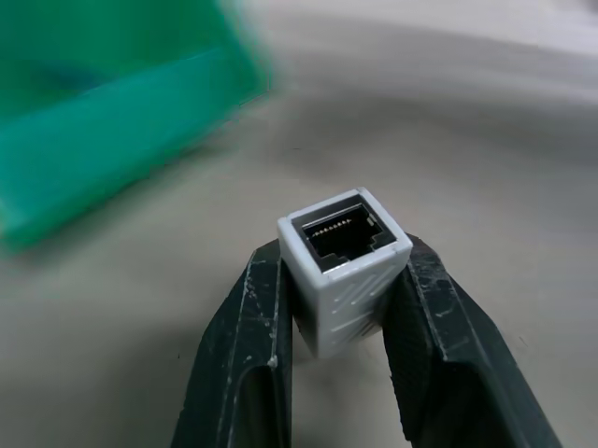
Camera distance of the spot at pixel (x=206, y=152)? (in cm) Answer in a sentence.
In this image, the depth of the spot at pixel (x=206, y=152) is roughly 16.0 cm.
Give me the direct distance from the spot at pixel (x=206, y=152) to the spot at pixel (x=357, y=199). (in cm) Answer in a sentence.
The real-world distance between the spot at pixel (x=206, y=152) and the spot at pixel (x=357, y=199) is approximately 10.1 cm.
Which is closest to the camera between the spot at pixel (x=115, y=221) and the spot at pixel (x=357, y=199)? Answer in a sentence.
The nearer to the camera, of the spot at pixel (x=115, y=221) and the spot at pixel (x=357, y=199), is the spot at pixel (x=357, y=199).
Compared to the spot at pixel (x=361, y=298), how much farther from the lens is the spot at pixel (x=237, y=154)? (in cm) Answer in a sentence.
The depth gap between the spot at pixel (x=361, y=298) and the farther spot at pixel (x=237, y=154) is 8.6 cm.
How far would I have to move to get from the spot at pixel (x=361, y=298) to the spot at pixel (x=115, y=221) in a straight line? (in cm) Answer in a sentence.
The vector from the spot at pixel (x=361, y=298) to the spot at pixel (x=115, y=221) has a length of 9.4 cm.
